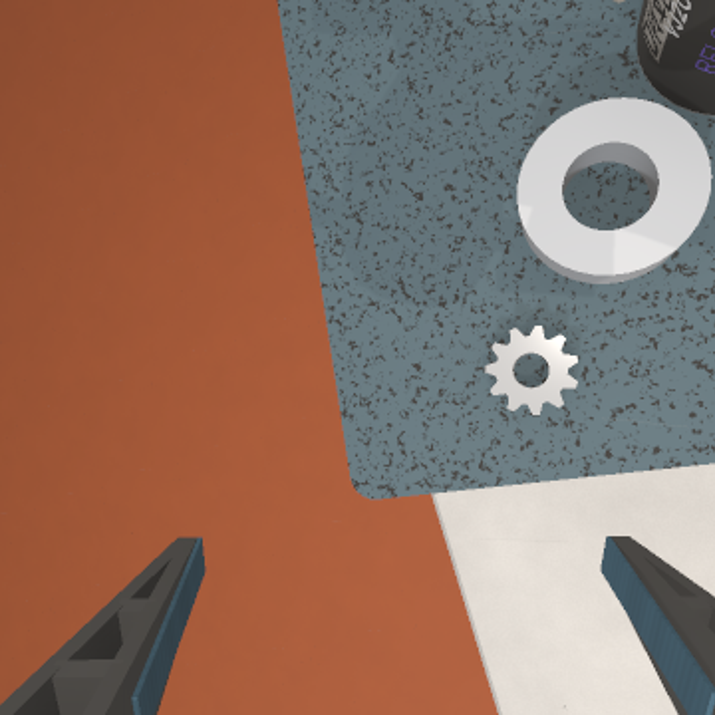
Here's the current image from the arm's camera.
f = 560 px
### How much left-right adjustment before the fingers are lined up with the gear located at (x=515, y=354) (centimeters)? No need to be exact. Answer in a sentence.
Lining my fingers up with the gear located at (x=515, y=354) takes a sideways move of 5 cm right.

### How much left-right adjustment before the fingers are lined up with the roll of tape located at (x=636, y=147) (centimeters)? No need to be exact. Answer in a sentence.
Lining my fingers up with the roll of tape located at (x=636, y=147) takes a sideways move of 9 cm right.

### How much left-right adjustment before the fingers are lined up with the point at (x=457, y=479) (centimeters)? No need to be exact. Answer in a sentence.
Lining my fingers up with the point at (x=457, y=479) takes a sideways move of 3 cm right.

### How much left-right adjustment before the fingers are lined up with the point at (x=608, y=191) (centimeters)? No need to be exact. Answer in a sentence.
Lining my fingers up with the point at (x=608, y=191) takes a sideways move of 9 cm right.

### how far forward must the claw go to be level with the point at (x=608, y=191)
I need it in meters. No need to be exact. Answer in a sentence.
To be level with the point at (x=608, y=191), the gripper must still advance 0.14 m.

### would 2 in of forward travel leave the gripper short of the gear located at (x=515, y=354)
Yes

